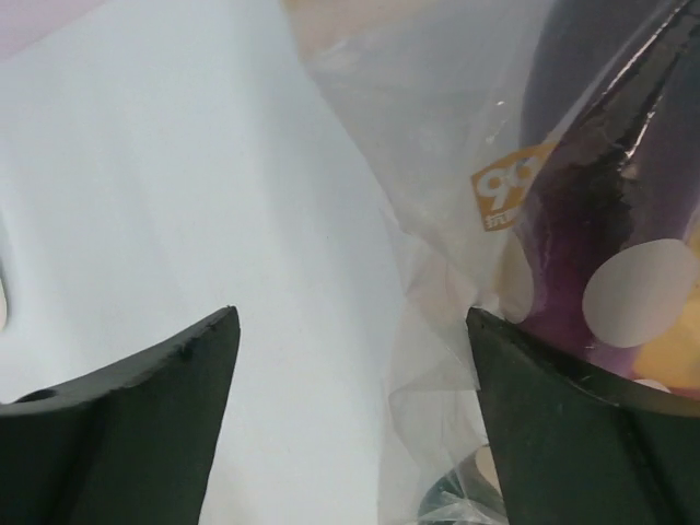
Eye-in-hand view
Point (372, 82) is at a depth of two hundred sixty-seven millimetres.
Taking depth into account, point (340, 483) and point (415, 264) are two hundred four millimetres apart.
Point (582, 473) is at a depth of seventy-four millimetres.
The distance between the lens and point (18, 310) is four hundred forty-six millimetres.
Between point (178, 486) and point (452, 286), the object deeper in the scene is point (452, 286).
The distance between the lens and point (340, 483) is three hundred fifty-seven millimetres.
